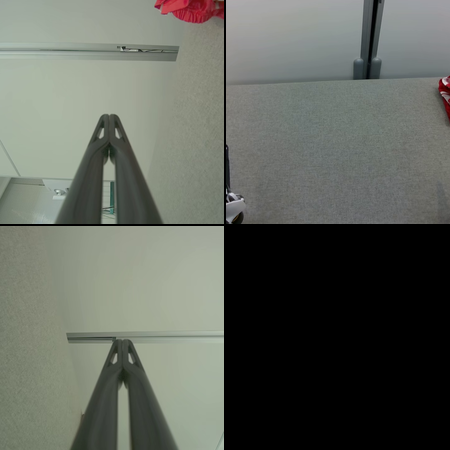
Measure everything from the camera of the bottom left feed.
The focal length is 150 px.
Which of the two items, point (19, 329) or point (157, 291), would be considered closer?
point (19, 329)

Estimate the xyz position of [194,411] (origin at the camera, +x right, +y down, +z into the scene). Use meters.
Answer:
(0.518, 0.465, 0.924)

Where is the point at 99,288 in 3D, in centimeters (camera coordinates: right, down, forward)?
(-5.5, -21.6, 65.8)

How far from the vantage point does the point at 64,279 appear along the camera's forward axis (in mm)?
657

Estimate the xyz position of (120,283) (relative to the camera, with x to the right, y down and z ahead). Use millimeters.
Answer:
(34, -234, 640)

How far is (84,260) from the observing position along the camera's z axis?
0.616 m

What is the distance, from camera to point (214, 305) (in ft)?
2.096

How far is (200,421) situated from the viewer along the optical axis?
37.69 inches

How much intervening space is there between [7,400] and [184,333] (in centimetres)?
70.2

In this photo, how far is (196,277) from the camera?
0.597 metres

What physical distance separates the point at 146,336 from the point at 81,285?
0.380 metres

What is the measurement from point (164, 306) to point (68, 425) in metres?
0.566

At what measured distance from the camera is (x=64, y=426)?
369mm

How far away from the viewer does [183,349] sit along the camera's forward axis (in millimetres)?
752

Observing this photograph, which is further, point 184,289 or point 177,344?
point 177,344

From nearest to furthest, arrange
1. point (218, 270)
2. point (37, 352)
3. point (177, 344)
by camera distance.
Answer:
1. point (37, 352)
2. point (218, 270)
3. point (177, 344)

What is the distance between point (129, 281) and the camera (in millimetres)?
633

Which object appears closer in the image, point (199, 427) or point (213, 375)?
point (213, 375)

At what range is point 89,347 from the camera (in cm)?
78.5

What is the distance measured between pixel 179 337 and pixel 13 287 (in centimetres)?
68.8

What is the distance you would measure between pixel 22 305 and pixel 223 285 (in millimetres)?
730

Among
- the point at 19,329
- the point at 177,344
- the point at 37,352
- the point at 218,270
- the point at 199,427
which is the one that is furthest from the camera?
the point at 199,427

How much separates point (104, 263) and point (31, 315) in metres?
0.456
